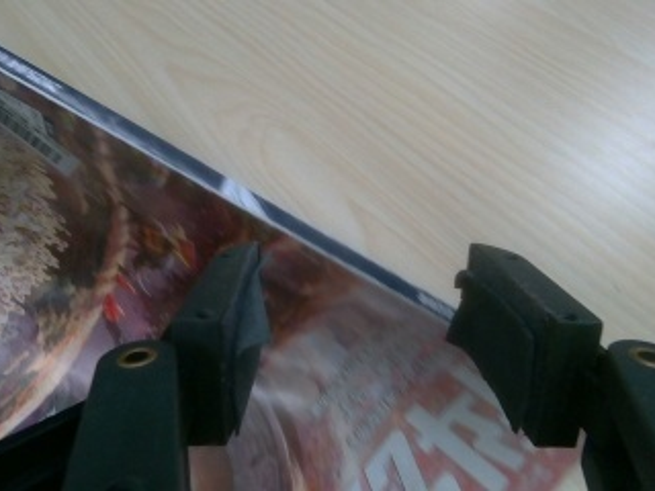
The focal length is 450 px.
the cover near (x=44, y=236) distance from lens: 18 cm
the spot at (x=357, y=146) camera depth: 25 cm
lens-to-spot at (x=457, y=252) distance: 21 cm
